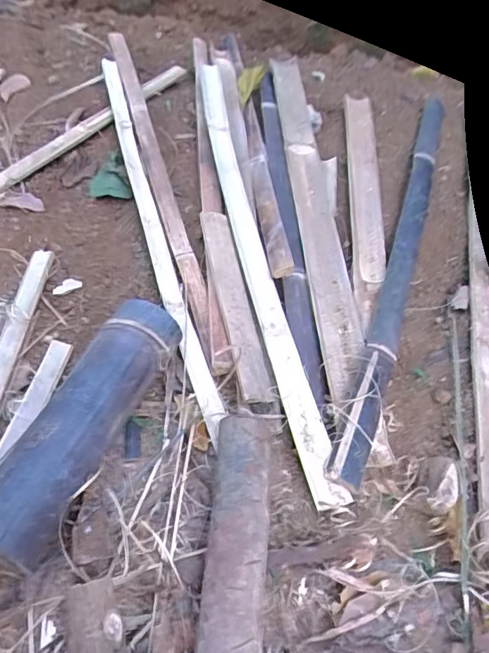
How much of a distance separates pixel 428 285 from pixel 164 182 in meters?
0.458

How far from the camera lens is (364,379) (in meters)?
0.630

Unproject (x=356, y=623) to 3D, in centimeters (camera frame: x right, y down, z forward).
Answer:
(10.6, 28.1, 48.1)

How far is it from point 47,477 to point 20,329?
248 millimetres

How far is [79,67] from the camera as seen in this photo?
3.737 feet

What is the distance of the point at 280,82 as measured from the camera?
102.2cm

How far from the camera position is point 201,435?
1.984 feet

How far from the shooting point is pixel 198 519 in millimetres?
549

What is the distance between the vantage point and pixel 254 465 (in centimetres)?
53.2

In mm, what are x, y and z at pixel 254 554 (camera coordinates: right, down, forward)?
(10, 215, 477)

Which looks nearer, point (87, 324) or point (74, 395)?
point (74, 395)

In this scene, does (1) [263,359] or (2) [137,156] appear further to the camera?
(2) [137,156]

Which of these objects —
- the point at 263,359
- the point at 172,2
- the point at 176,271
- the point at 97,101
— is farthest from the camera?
the point at 172,2

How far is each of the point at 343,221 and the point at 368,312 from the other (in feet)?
0.628

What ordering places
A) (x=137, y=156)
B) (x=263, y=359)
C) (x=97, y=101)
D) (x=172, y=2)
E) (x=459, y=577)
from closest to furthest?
(x=459, y=577) < (x=263, y=359) < (x=137, y=156) < (x=97, y=101) < (x=172, y=2)

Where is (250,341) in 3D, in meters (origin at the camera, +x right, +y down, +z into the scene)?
(0.008, 0.020, 0.670)

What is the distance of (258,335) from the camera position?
26.71 inches

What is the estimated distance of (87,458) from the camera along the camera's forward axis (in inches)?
20.51

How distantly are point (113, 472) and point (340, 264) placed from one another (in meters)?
0.447

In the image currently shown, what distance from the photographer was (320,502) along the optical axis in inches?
21.72

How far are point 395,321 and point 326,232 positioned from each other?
20.8cm

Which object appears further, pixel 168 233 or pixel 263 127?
pixel 263 127

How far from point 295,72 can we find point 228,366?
0.727 meters
